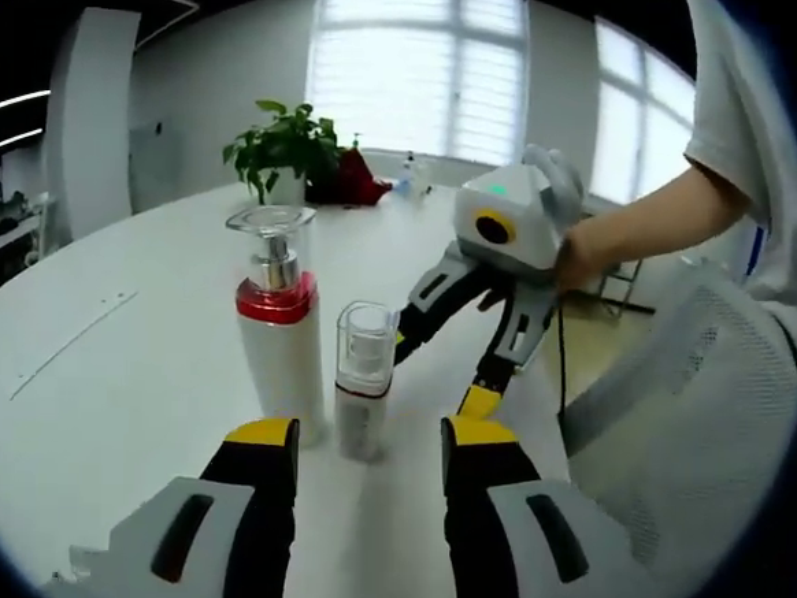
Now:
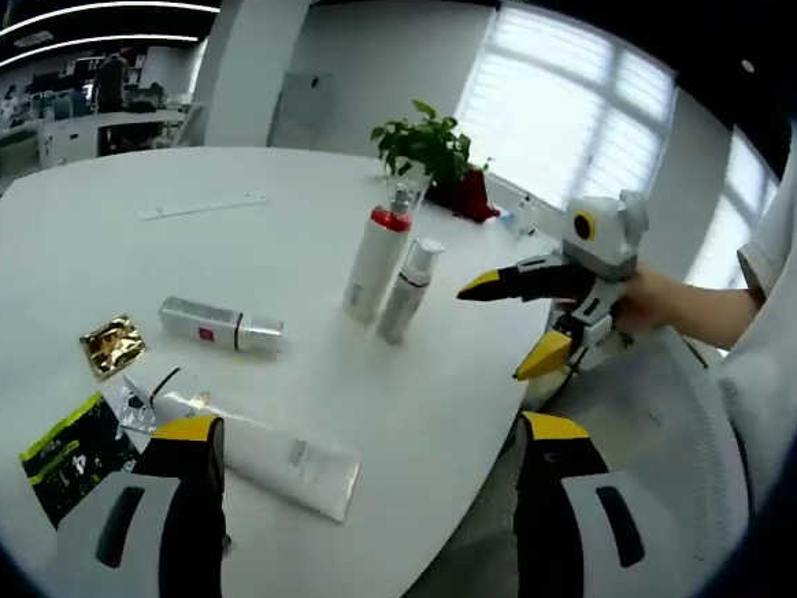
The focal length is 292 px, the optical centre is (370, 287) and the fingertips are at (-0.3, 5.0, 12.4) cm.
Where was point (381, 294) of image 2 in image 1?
[318, 407]
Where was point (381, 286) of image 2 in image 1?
[312, 400]
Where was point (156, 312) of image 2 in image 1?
out of view
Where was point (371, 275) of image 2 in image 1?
[289, 390]
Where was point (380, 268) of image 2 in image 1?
[296, 376]
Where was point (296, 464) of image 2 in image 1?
out of view
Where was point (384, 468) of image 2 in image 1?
out of view
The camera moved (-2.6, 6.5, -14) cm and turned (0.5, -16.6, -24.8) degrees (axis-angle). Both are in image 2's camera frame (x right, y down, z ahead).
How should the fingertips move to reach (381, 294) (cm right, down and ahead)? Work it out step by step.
In image 1: (318, 407)
Lens distortion: small
Without the rotation = (318, 407) rotated by (-0.5, 16.6, 24.8) degrees = (356, 392)
Shift in y = 392 - 294 = 98 px
Pixels from centre = 392 - 287 = 105 px
Depth = (focal length * move down - pixels from centre * move ahead) / shift = (292 * 6.5 - 105 * (-14)) / 98 = (1898 - (-1470)) / 98 = 3368 / 98 = 34.4 cm
Right of the camera = (x - centre x) * depth / focal length = (381 - 370) * 34.4 / 292 = 1.3 cm
Down from the camera = (y - centre y) * depth / focal length = (294 - 287) * 34.4 / 292 = 0.8 cm
Offset = (right, down, depth) - fingertips = (1.3, 0.8, 34.4) - (-0.3, 5.0, 12.4) = (1.6, -4.2, 22.0) cm
If I closed now, would that point be between the fingertips? no
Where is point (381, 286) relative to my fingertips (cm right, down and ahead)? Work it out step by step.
In image 1: (312, 400)
Lens distortion: small
Without the rotation = (312, 400) rotated by (-0.5, 16.6, 24.8) degrees = (354, 383)
Shift in y = 383 - 286 = 97 px
Pixels from centre = 383 - 287 = 96 px
Depth = (focal length * move down - pixels from centre * move ahead) / shift = (292 * 6.5 - 96 * (-14)) / 97 = (1898 - (-1344)) / 97 = 3242 / 97 = 33.4 cm
Right of the camera = (x - centre x) * depth / focal length = (381 - 370) * 33.4 / 292 = 1.3 cm
Down from the camera = (y - centre y) * depth / focal length = (286 - 287) * 33.4 / 292 = -0.1 cm
Offset = (right, down, depth) - fingertips = (1.3, -0.1, 33.4) - (-0.3, 5.0, 12.4) = (1.6, -5.1, 21.0) cm
If I closed now, would that point be between the fingertips? no
